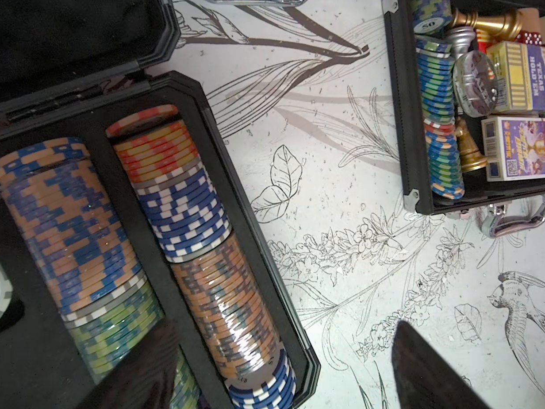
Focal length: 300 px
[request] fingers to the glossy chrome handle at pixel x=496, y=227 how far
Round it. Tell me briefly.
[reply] Close to 34 cm.
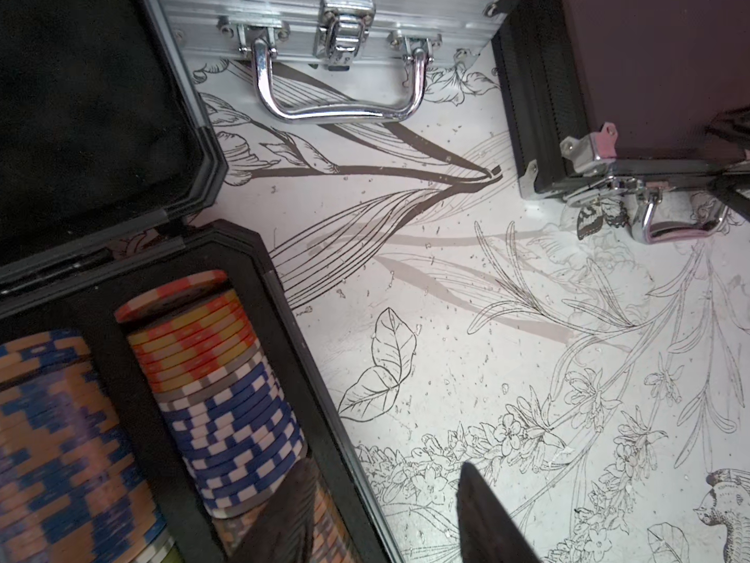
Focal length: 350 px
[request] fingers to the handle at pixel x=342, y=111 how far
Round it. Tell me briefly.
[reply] Close to 19 cm.
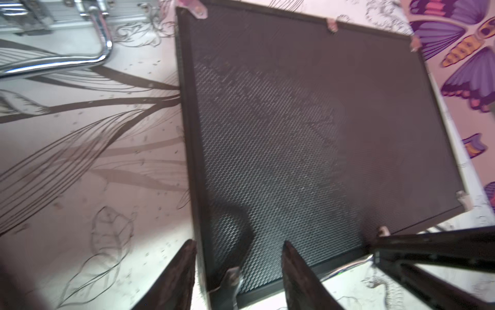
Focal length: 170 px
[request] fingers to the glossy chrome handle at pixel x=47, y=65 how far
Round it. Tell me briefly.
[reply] Close to 20 cm.
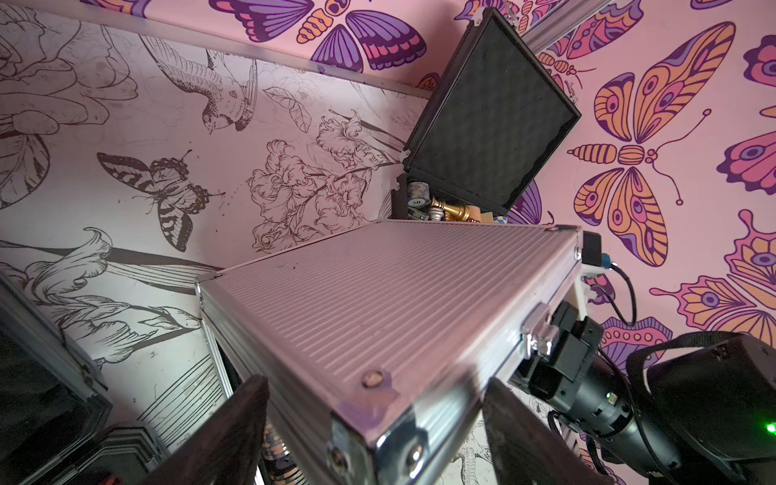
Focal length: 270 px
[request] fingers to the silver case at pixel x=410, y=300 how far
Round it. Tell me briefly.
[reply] Close to 4 cm.
